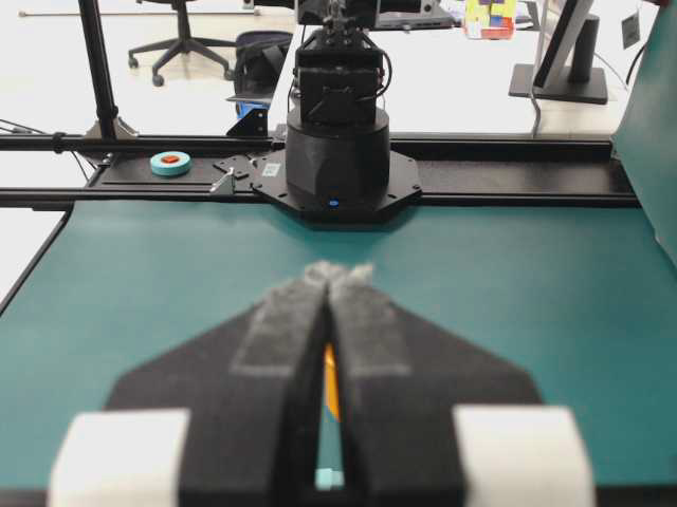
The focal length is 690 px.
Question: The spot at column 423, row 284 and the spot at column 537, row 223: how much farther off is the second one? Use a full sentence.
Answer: Along the optical axis, the spot at column 537, row 223 is offset behind the spot at column 423, row 284 by 4.6in.

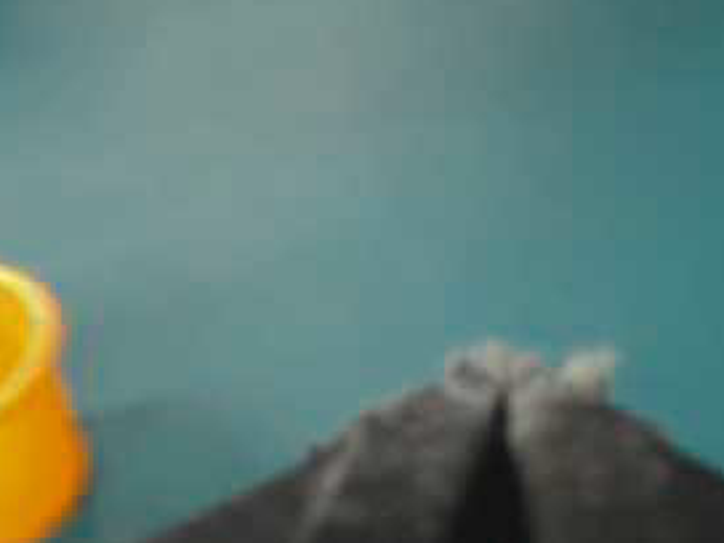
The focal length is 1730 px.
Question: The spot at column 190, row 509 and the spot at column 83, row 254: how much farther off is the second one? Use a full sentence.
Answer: Along the optical axis, the spot at column 83, row 254 is offset behind the spot at column 190, row 509 by 3.2in.

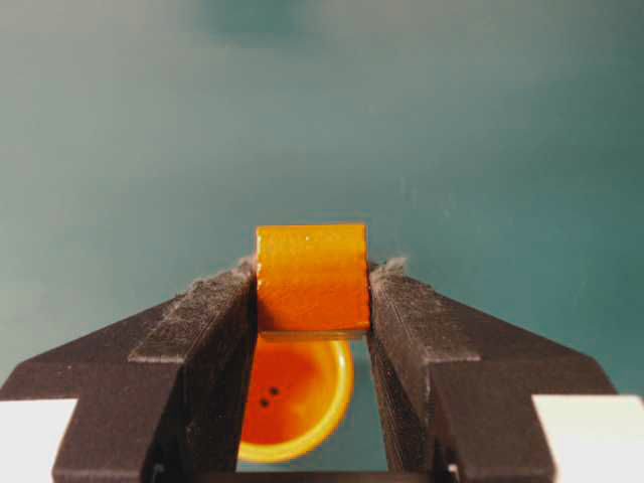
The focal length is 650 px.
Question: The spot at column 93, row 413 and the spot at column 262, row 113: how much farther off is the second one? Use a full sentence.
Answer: Along the optical axis, the spot at column 262, row 113 is offset behind the spot at column 93, row 413 by 10.5in.

